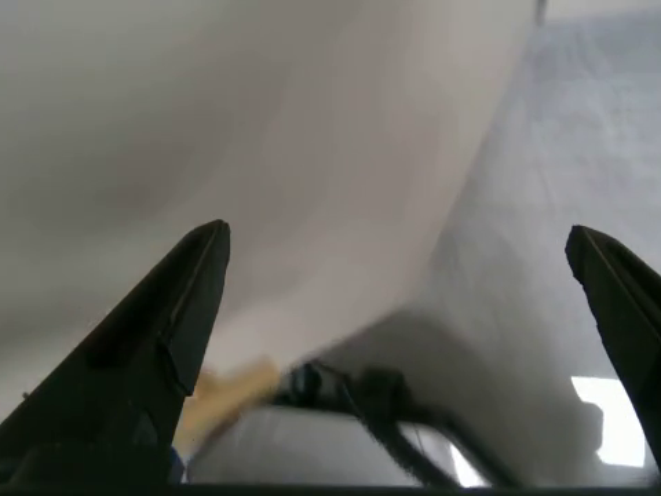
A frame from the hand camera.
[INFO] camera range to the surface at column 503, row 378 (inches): 25.1
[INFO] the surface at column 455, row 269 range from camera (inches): 26.1
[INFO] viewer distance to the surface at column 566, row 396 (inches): 23.8
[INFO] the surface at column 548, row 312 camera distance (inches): 23.9
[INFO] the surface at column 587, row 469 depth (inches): 23.8
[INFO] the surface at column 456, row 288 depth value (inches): 26.0
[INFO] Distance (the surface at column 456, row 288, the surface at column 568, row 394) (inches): 8.4
